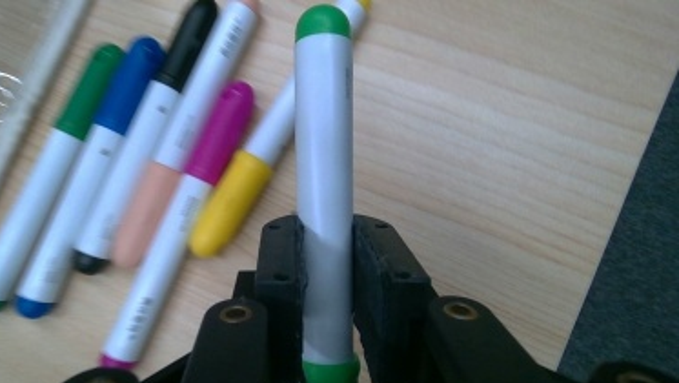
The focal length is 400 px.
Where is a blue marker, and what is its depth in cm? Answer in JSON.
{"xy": [44, 278], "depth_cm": 17.0}
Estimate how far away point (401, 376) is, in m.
0.08
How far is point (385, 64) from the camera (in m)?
0.18
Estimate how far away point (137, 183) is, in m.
0.17
